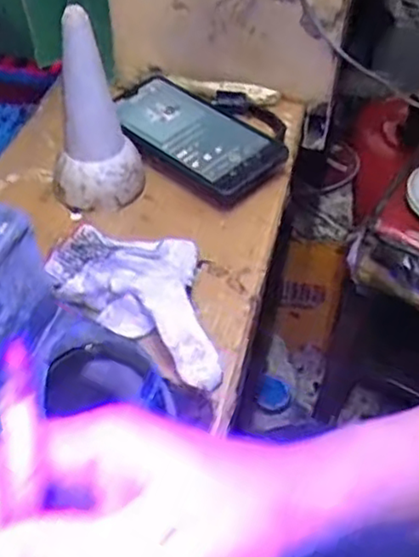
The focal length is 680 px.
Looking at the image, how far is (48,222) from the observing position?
1.647ft

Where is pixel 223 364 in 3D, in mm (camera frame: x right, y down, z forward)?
(8, 52, 415)

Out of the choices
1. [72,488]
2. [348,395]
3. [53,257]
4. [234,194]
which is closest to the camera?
[72,488]

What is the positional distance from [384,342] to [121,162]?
2.356ft

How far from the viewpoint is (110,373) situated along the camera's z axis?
0.383m

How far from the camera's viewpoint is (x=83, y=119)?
46.2cm

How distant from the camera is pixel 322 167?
104.8 cm

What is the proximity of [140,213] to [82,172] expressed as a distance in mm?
54

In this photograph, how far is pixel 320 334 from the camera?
3.725 feet

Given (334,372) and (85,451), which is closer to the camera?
(85,451)

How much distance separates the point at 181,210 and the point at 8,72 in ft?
1.058

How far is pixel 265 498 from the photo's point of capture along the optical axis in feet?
0.768

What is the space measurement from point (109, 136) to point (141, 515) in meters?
0.321

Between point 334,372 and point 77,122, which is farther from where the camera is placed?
point 334,372

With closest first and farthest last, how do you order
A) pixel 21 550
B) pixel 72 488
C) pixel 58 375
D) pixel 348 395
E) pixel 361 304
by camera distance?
pixel 21 550 → pixel 72 488 → pixel 58 375 → pixel 361 304 → pixel 348 395

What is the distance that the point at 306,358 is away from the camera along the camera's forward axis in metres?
1.186

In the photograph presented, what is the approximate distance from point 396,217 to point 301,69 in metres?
0.247

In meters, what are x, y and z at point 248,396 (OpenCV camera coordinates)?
(0.053, 0.162, 0.954)

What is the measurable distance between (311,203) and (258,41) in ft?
1.533

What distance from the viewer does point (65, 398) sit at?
376 mm

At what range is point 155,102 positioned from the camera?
56.2cm

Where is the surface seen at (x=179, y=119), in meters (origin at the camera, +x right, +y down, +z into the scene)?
(-0.024, -0.131, 0.549)

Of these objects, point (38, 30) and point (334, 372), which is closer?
point (38, 30)
